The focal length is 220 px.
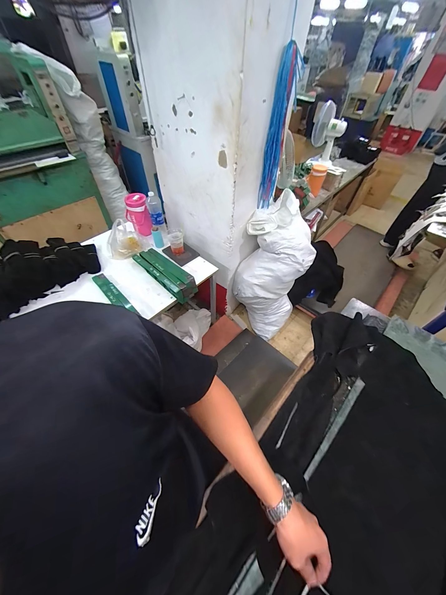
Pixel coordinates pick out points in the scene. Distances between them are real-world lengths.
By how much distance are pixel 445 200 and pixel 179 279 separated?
163.3 centimetres

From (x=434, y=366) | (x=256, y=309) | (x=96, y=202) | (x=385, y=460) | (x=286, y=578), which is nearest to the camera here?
(x=286, y=578)

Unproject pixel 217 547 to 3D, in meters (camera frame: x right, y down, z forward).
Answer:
(-0.010, 0.480, 0.426)

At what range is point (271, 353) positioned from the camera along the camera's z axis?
165.6 cm

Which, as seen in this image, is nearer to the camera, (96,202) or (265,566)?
(265,566)

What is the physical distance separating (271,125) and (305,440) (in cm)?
123.9

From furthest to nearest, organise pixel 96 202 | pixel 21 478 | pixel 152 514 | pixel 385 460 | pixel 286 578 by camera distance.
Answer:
pixel 96 202, pixel 385 460, pixel 286 578, pixel 152 514, pixel 21 478

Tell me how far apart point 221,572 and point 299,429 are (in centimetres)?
31.2

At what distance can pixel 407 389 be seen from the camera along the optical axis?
0.626 m

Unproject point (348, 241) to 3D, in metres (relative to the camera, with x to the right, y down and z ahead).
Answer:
(1.345, -0.601, 2.383)

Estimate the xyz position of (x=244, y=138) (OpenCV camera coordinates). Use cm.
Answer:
(9.5, -69.3, 96.8)

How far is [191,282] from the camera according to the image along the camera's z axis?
1157 mm

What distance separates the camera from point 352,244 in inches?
92.61

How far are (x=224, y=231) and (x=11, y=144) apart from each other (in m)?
1.383

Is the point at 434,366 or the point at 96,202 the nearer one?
the point at 434,366

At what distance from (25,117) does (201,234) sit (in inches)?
53.49

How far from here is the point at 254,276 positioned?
1.479 m

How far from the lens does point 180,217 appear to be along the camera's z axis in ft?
4.979

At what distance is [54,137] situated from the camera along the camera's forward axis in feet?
4.967

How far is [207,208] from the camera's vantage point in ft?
4.334

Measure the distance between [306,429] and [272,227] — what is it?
3.595 feet

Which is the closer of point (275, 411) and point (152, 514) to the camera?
point (152, 514)

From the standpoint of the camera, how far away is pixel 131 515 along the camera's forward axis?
0.625ft
